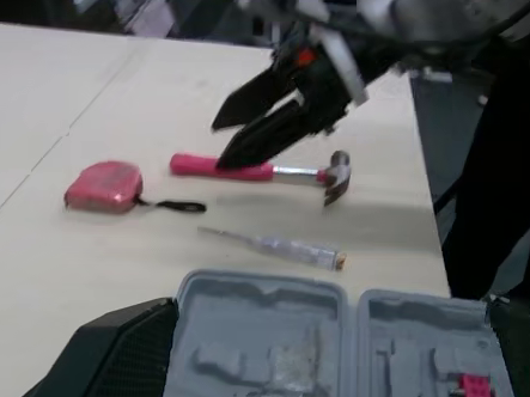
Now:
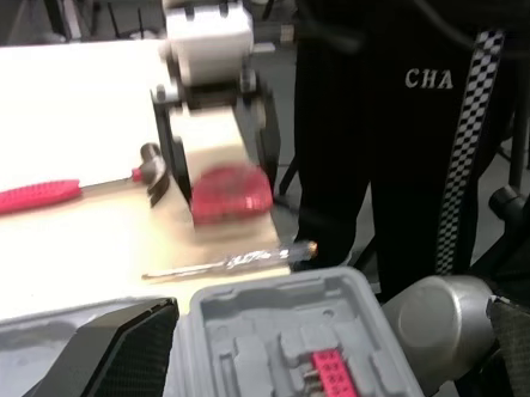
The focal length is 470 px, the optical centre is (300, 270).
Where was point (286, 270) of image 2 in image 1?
[447, 294]
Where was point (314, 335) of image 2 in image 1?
[466, 359]
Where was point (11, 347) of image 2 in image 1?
[208, 293]
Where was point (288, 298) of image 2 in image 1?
[447, 319]
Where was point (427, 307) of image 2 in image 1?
out of view
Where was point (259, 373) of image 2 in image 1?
[410, 376]
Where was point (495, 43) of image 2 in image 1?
out of view
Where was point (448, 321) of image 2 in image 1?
out of view
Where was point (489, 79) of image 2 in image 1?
out of view
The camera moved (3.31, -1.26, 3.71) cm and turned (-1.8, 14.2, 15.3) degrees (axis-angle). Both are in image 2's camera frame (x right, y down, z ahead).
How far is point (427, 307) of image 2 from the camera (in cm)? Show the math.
In image 1: out of view, so can't triangulate
Estimated depth ≈ 41.7 cm
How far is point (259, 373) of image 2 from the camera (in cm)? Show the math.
In image 1: (410, 376)
Lens distortion: small
Corrected for the turn = (410, 376) rotated by (1.8, -14.2, -15.3) degrees = (314, 341)
Disparity in x = 314 - 259 = 55 px
Pixels from centre = 314 - 300 = 14 px
Depth = (focal length * move right - pixels from centre * move ahead) / disparity = (470 * 3.31 - 14 * 3.71) / 55 = (1555.7 - 51.94) / 55 = 1503.76 / 55 = 27.3 cm
